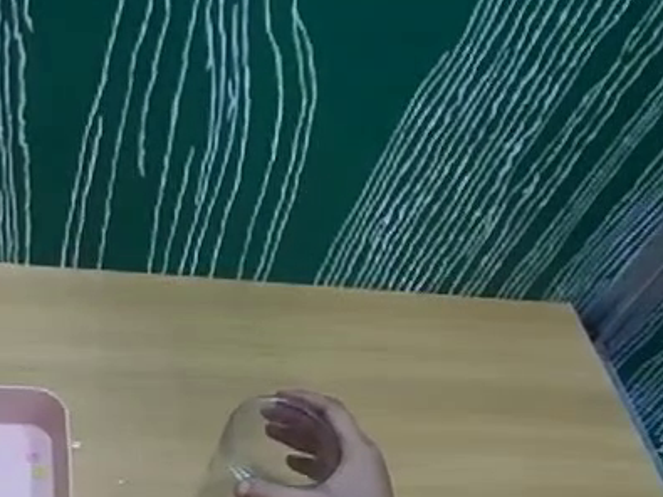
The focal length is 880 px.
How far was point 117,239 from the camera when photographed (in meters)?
0.836

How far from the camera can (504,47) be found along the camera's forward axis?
0.795 meters

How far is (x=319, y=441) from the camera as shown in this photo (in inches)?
25.52

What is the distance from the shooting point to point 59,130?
2.419 ft

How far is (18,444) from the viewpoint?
0.667 m

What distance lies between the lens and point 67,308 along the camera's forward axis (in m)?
0.790

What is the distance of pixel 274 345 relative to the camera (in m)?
0.847

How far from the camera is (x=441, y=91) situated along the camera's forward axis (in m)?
0.811

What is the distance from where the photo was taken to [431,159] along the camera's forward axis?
862 mm
